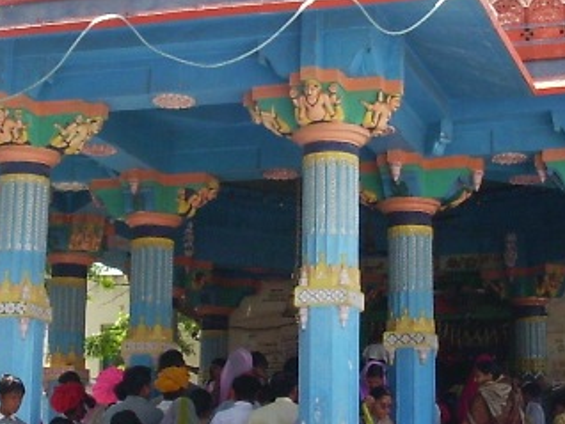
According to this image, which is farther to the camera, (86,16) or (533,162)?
(533,162)

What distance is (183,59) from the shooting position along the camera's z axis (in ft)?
35.4

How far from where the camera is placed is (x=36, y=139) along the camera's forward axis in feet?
36.8

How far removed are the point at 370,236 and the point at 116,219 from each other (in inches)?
161

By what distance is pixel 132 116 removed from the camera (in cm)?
1289

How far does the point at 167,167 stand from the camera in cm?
1362

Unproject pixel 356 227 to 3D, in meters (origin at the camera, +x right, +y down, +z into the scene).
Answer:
(0.51, 0.11, 10.30)

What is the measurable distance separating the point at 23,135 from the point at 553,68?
482cm

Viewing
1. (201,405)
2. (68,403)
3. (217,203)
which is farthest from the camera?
(217,203)

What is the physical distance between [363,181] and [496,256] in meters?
4.64

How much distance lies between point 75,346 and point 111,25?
5.34 meters

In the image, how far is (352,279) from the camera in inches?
400

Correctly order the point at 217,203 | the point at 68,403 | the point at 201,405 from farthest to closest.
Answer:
the point at 217,203 → the point at 68,403 → the point at 201,405

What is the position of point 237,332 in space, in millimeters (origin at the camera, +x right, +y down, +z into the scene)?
(-548, 1466, 18171)

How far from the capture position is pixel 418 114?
41.3ft

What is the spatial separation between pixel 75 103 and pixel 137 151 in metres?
1.86

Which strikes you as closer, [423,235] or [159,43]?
[159,43]

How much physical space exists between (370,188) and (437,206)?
69 cm

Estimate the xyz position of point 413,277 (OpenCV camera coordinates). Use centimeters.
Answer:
(113, 57, 1288)

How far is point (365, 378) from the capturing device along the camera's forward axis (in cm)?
1165

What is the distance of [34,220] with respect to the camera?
11078 mm

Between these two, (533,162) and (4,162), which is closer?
(4,162)

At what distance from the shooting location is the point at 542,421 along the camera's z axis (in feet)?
41.5
